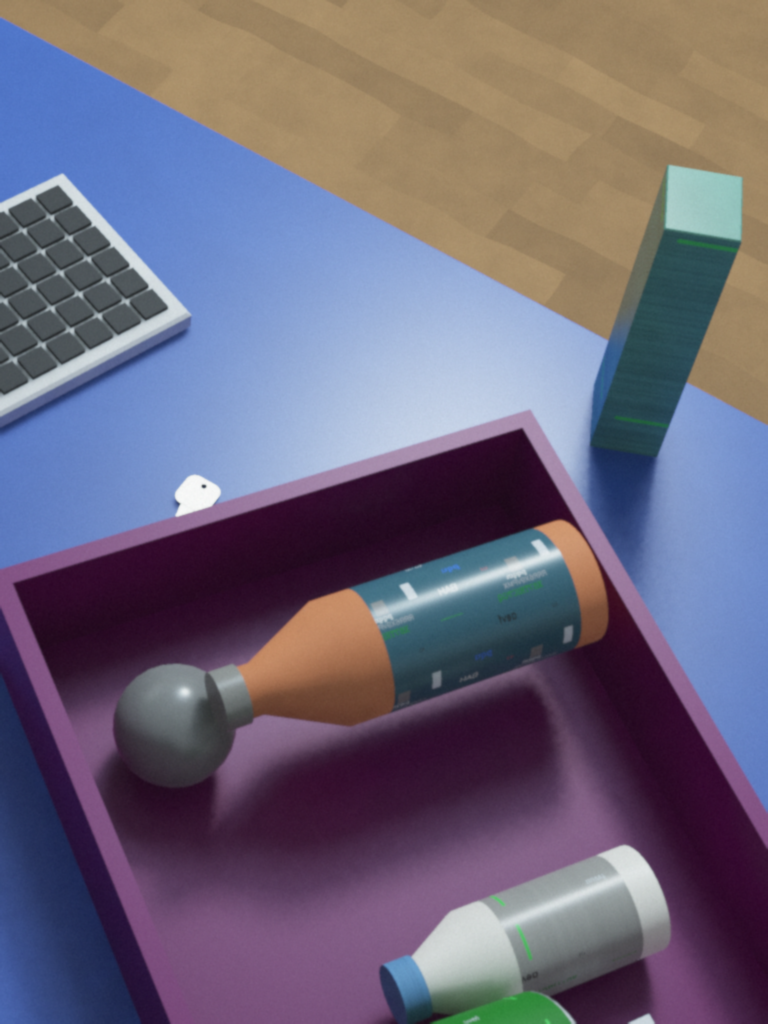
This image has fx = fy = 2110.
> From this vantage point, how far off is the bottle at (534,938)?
Roughly 97.6 centimetres from the viewpoint.
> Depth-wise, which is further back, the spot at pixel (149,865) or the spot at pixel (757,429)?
The more distant is the spot at pixel (757,429).
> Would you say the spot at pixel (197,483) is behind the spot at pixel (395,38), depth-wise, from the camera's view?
No
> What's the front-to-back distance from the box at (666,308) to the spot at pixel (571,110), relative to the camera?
Around 135.2 centimetres deeper.
